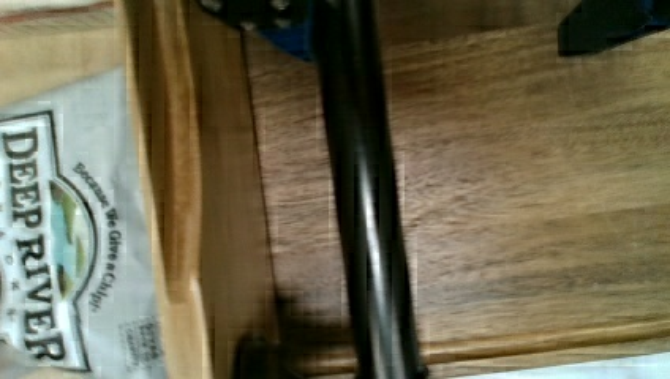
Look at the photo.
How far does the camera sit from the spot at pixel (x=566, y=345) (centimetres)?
21.7

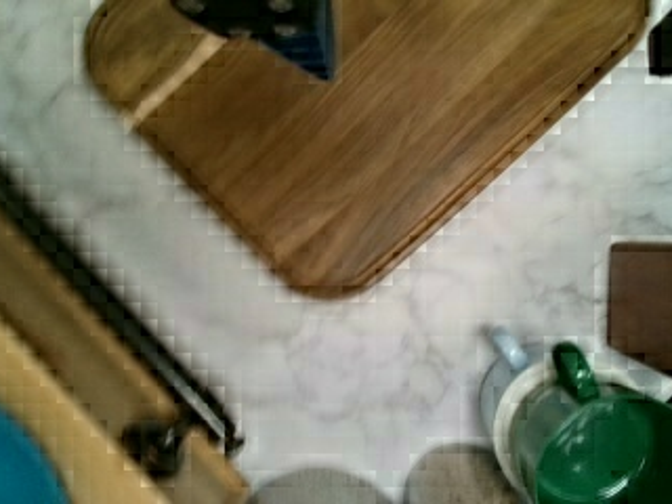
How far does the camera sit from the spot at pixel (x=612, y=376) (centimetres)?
42.9

